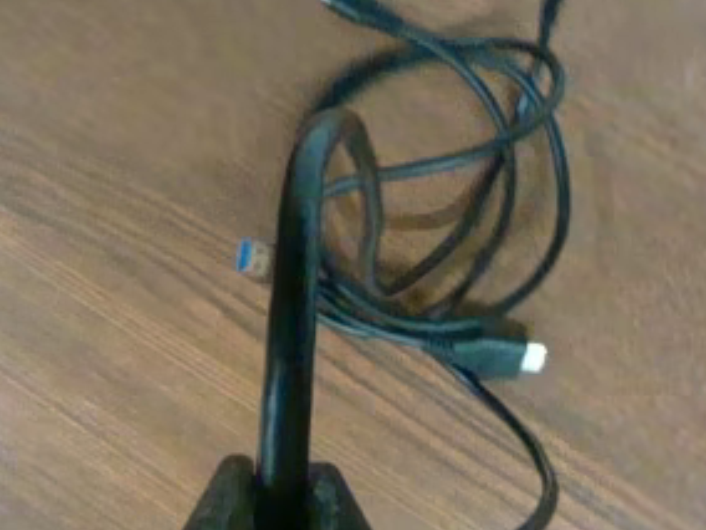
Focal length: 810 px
Prompt: How far from the camera would you say pixel (640,68) is?
Response: 402 mm or so.

Prompt: How far from the camera would you say pixel (137,125) is?
Response: It's roughly 373 mm from the lens.

Prompt: Pixel (528,446) and pixel (302,516): which one is nearer to the camera?
Response: Pixel (302,516) is closer.

